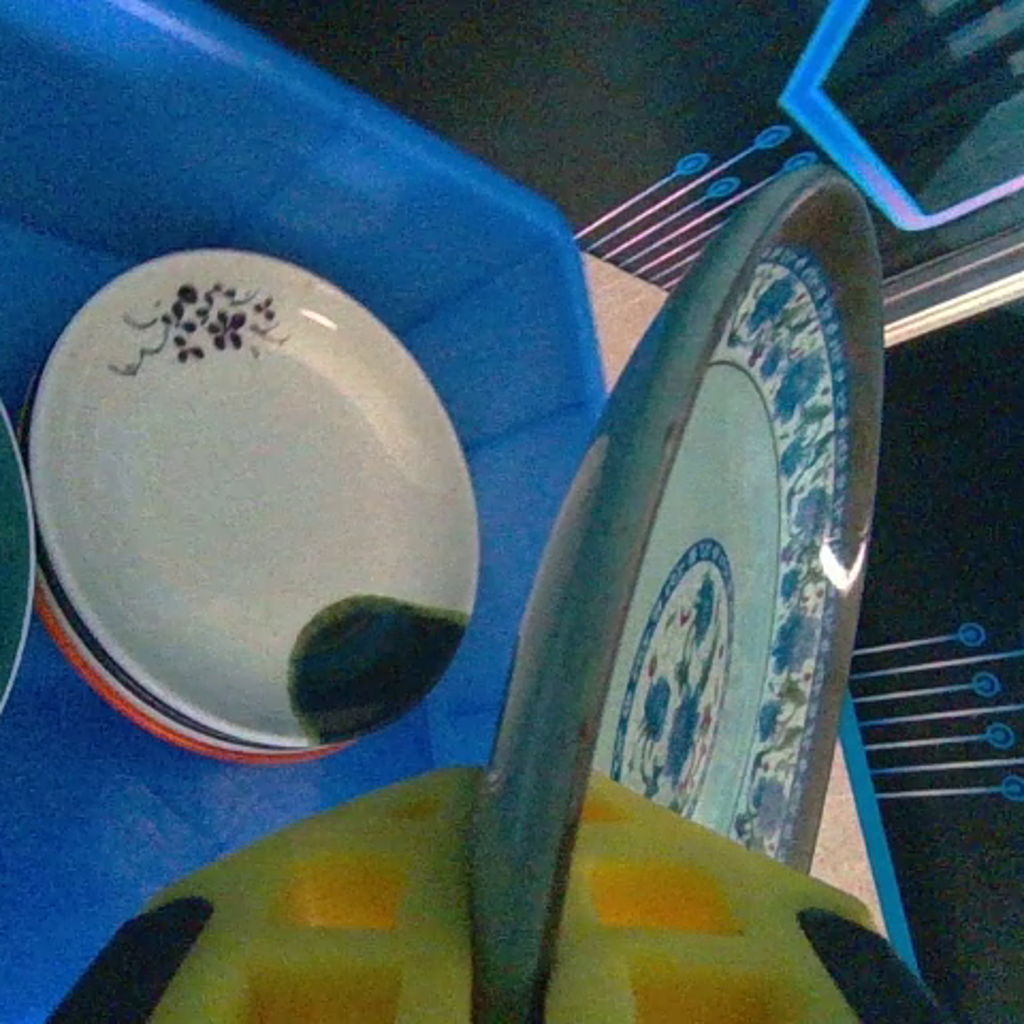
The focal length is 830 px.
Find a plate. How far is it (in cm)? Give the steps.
Position in the image: (250, 485)
Opposite edges: (222, 249), (284, 747)
Size in pixels = sqrt((284 - 222)**2 + (747 - 249)**2) = 502 px
Physical size ~ 14.6 cm
Depth = focal length * physical size / size in pixels = 830 * 14.6 / 502 = 24.1 cm
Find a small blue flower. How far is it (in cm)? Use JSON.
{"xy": [658, 698], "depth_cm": 13.6}
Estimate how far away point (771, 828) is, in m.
0.173
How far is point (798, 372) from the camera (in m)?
0.141
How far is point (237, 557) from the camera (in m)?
0.252
